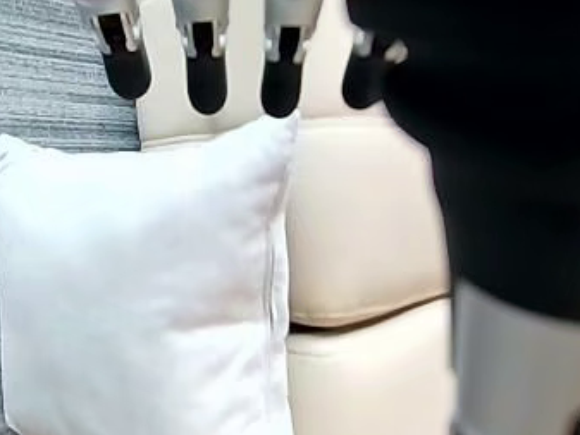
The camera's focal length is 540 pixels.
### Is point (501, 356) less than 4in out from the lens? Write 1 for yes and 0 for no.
1

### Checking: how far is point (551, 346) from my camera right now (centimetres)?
I'd say 6.8cm.

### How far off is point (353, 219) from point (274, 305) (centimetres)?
It comes to 12.4cm.

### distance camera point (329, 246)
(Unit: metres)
Looks like 0.562m.

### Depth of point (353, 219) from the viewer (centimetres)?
That's 57.1cm.

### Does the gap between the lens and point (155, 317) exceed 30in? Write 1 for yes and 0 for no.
0

